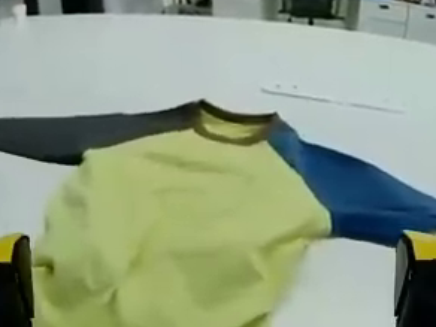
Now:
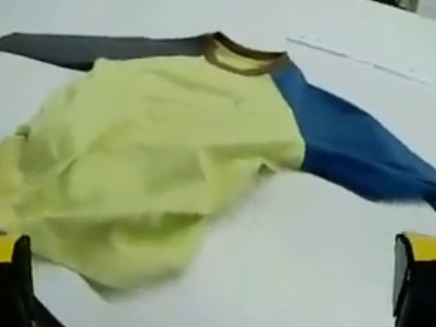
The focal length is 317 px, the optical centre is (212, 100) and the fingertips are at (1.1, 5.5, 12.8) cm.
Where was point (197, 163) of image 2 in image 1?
[251, 264]
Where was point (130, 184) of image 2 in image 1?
[185, 297]
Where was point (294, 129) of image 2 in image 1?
[312, 198]
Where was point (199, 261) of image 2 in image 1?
out of view
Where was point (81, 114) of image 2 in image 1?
[103, 230]
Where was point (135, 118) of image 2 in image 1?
[156, 221]
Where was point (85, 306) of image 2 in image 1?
out of view
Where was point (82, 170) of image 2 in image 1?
[127, 294]
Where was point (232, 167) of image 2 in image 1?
[277, 255]
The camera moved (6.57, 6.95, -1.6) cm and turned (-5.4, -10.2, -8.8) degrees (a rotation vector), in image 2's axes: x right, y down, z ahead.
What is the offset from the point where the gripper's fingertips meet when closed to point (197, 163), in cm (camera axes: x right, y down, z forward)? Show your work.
Match in image 1: (251, 264)
Lens distortion: significant, but it mostly cancels in the depth
Without the rotation = (251, 264) rotated by (5.4, 10.2, 8.8) degrees = (283, 240)
Disparity in x = 283 - 197 = 86 px
Pixels from centre = 283 - 212 = 71 px
Depth = (focal length * move right - pixels from centre * move ahead) / disparity = (317 * 6.57 - 71 * (-1.6)) / 86 = (2082.69 - (-113.6)) / 86 = 2196.29 / 86 = 25.5 cm
Right of the camera = (x - centre x) * depth / focal length = (197 - 212) * 25.5 / 317 = -1.2 cm
Down from the camera = (y - centre y) * depth / focal length = (163 - 100) * 25.5 / 317 = 5.1 cm
Offset = (right, down, depth) - fingertips = (-1.2, 5.1, 25.5) - (1.1, 5.5, 12.8) = (-2.3, -0.4, 12.7) cm
Between the fingers? no
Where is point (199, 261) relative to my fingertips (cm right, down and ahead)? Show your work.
Match in image 1: out of view, so can't triangulate
Depth by eye ~ 21.5 cm
Right of the camera ~ -1.0 cm
Down from the camera ~ 12.0 cm
Offset = (right, down, depth) - fingertips = (-1.0, 12.0, 21.5) - (1.1, 5.5, 12.8) = (-2.1, 6.5, 8.7) cm
Between the fingers? no
